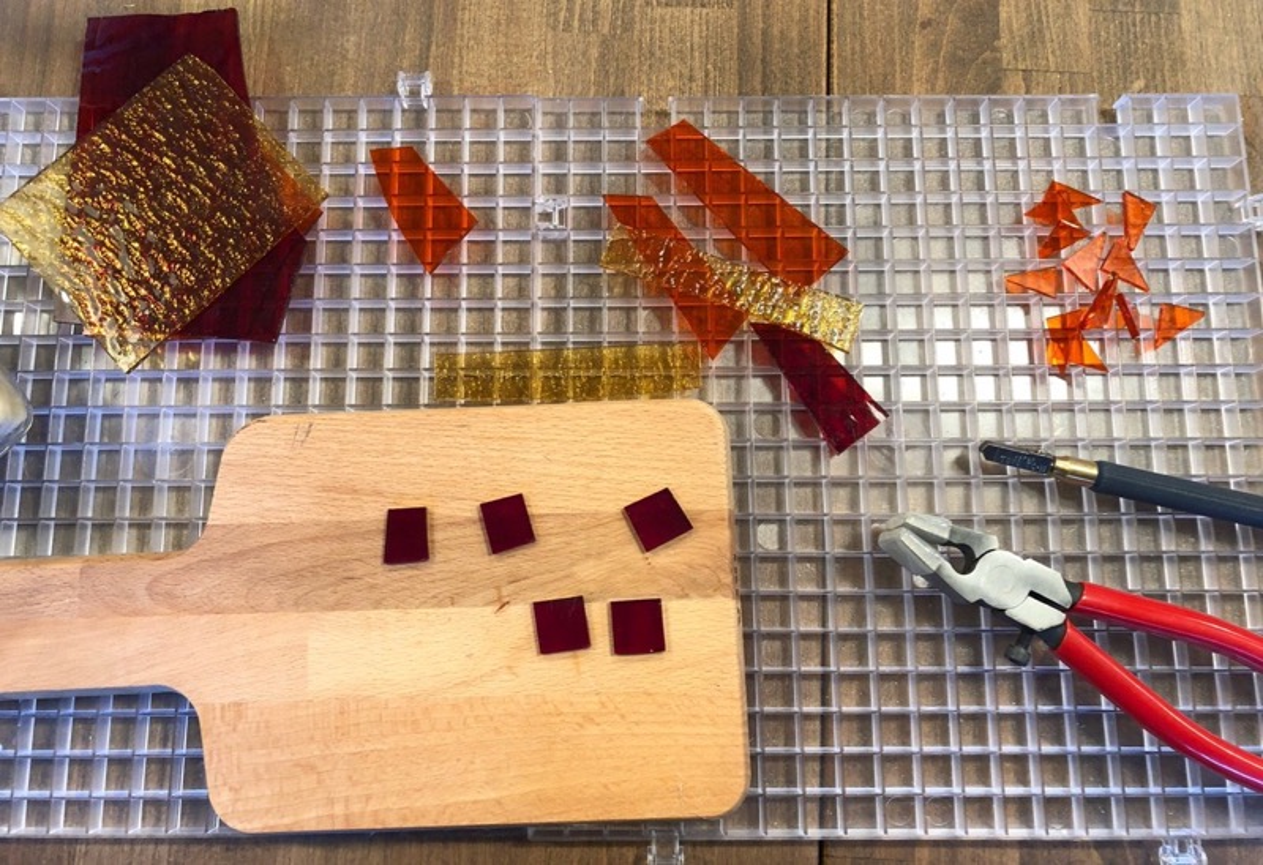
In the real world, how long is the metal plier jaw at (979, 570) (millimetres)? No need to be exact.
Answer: It's about 79 millimetres long.
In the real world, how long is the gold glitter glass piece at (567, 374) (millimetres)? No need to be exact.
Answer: It's about 115 millimetres long.
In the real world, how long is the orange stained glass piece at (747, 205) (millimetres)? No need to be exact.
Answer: It's about 97 millimetres long.
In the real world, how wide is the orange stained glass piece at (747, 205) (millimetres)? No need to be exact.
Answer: Around 26 millimetres across.
